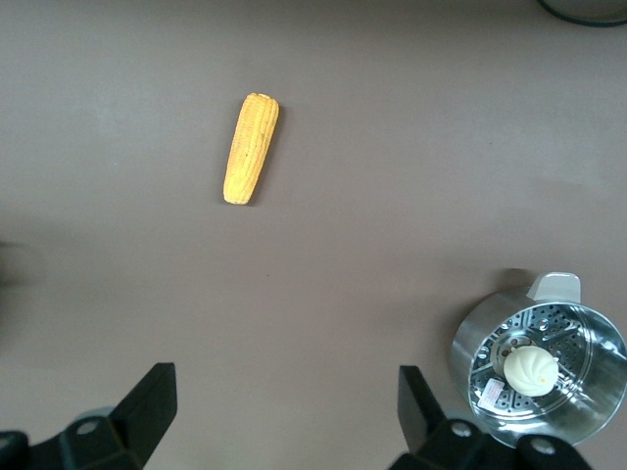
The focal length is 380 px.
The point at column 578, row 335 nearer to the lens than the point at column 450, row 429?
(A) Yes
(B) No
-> (B)
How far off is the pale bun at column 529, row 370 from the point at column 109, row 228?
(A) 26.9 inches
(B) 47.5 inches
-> (A)
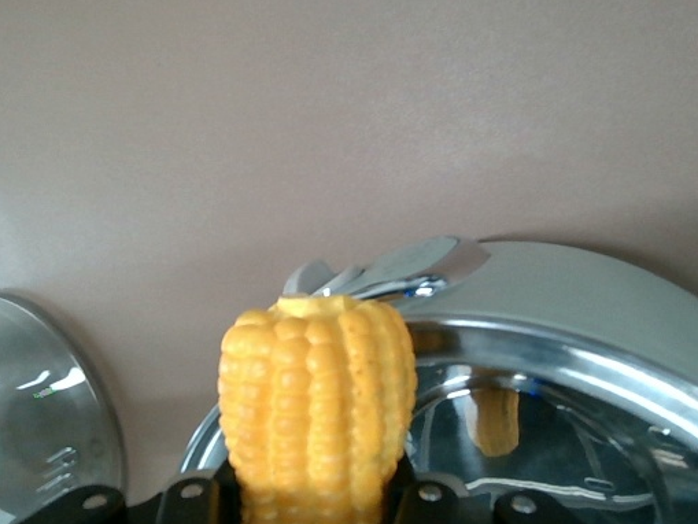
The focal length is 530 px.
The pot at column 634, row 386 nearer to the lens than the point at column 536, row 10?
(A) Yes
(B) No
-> (A)
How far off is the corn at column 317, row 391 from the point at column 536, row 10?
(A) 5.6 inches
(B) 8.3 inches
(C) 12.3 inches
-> (B)
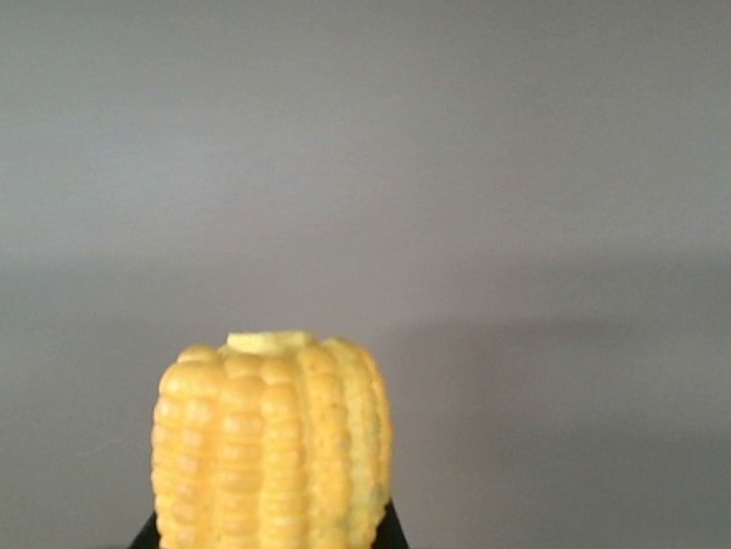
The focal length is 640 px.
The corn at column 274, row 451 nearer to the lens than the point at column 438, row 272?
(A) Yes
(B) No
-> (A)
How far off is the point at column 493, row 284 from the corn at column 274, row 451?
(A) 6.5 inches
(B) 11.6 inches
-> (A)
